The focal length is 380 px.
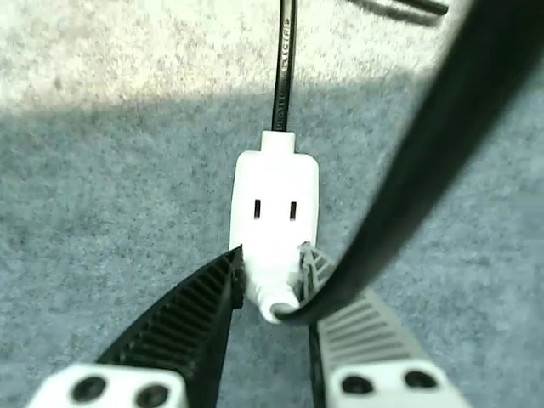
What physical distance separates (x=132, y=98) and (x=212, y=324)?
0.067 metres

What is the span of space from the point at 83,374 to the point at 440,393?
0.066m

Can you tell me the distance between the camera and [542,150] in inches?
4.44

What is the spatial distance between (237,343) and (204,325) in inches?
1.76

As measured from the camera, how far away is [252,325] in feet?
0.432

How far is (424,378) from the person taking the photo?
0.074 metres

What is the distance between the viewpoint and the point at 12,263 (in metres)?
0.126

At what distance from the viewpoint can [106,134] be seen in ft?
0.374

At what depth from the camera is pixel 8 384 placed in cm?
14.0

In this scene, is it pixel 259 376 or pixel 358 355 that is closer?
pixel 358 355

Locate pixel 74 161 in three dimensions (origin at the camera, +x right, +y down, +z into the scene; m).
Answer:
(-0.060, -0.013, 0.116)

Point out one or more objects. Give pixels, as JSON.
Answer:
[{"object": "outlet socket", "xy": [274, 204]}, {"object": "black cord", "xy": [285, 68]}]

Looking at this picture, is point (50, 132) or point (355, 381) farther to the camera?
point (50, 132)

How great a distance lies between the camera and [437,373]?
0.243ft

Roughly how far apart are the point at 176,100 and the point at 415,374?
9.1 cm

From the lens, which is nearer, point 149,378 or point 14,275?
point 149,378

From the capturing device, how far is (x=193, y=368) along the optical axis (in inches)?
3.20

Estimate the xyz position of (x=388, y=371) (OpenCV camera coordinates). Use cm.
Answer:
(2.3, 3.3, 7.5)
